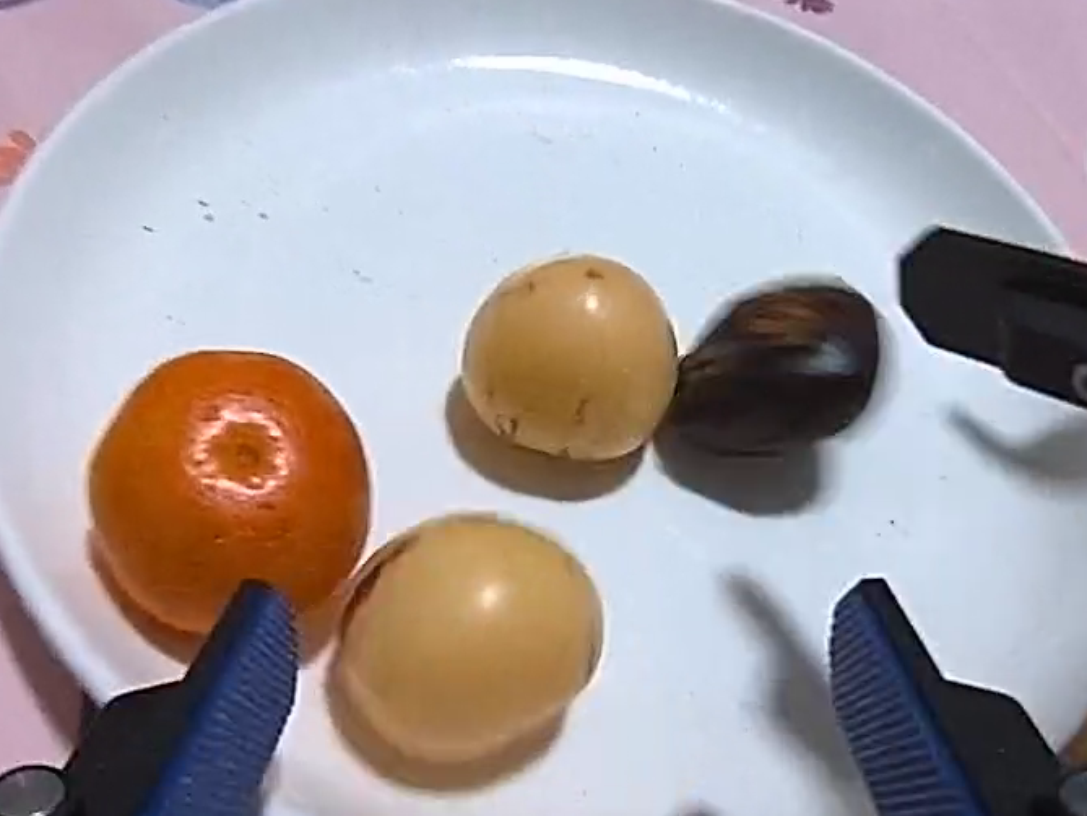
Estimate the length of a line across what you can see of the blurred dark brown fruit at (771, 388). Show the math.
Real size: about 3.4 cm
Edge pixels: (771, 286), (771, 455)
Size in the image = 455 - 286 = 169 px
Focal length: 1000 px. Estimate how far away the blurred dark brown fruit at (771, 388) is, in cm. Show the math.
Distance = focal length * real size / size in the image = 1000 * 3.4 / 169 = 20.1 cm
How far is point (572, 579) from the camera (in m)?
0.151
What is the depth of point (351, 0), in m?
0.264
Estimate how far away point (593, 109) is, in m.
0.284
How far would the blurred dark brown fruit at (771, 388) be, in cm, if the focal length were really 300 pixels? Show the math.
Distance = focal length * real size / size in the image = 300 * 3.4 / 169 = 6.0 cm
